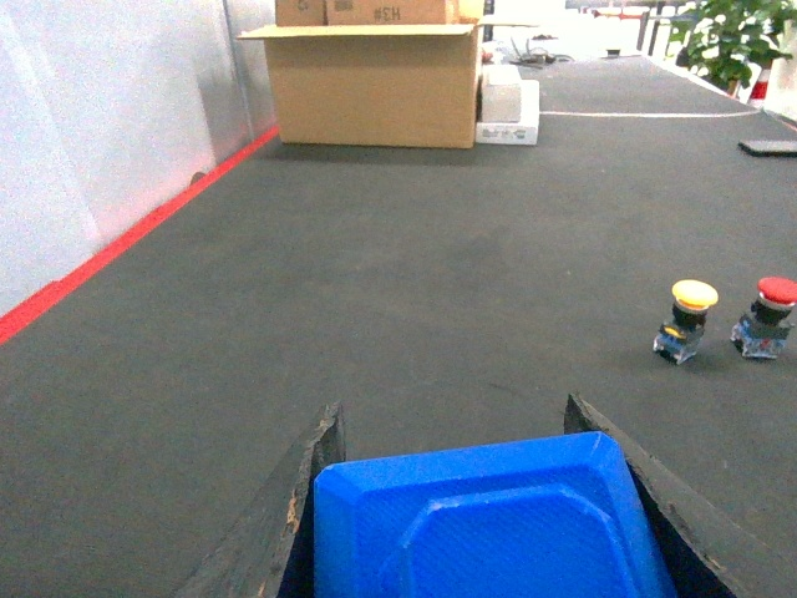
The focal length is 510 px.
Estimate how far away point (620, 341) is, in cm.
54.0
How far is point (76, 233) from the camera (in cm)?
74.6
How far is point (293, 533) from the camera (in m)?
0.065
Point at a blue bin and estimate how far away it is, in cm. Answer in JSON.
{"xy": [529, 517], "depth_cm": 6.2}
